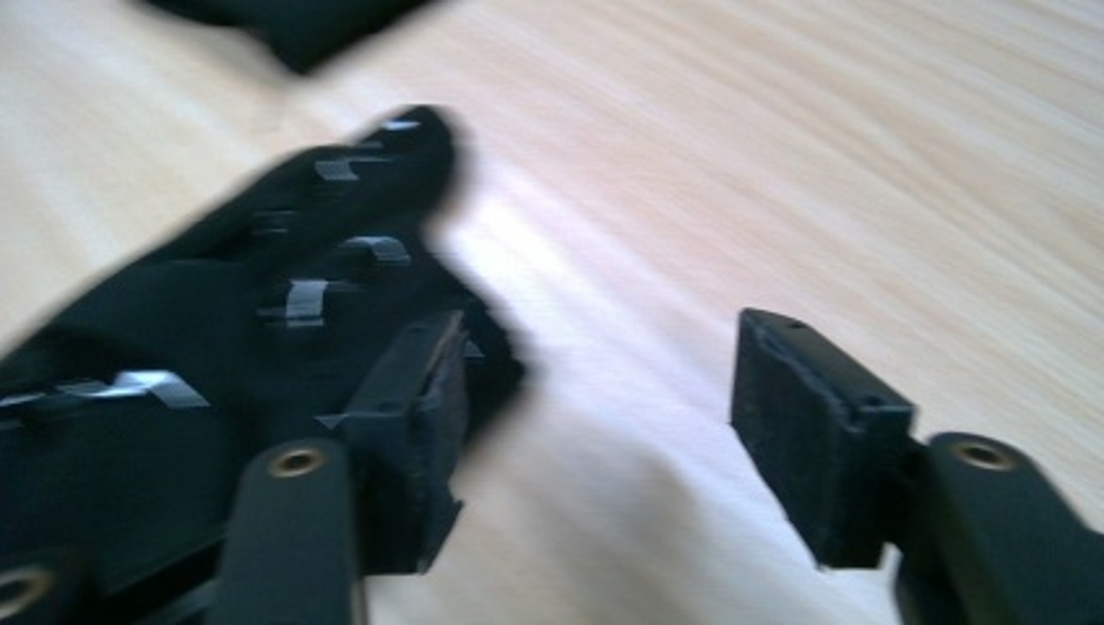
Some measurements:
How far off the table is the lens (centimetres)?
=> 12.7 cm
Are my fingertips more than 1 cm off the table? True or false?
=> true
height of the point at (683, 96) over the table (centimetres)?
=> 0.0 cm
